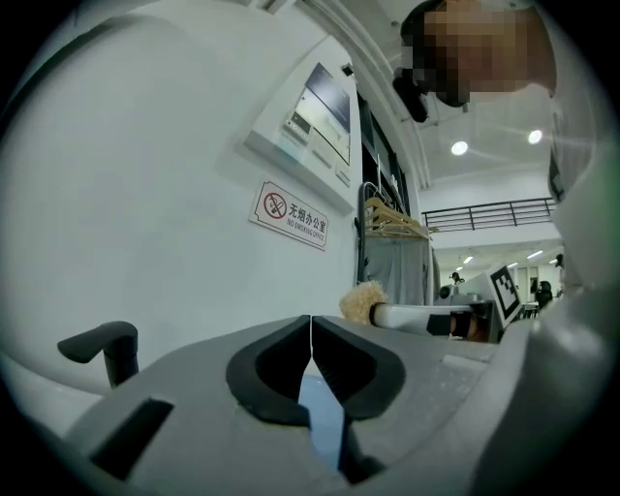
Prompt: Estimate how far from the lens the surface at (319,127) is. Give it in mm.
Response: Its depth is about 418 millimeters.

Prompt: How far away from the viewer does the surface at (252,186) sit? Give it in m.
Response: The surface at (252,186) sits about 0.30 meters away.

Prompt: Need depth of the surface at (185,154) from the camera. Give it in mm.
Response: 196 millimeters, roughly.

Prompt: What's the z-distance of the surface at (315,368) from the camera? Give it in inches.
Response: Somewhere near 15 inches.

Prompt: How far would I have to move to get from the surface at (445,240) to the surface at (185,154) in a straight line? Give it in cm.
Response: 578 centimeters

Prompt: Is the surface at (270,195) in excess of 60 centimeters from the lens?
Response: No

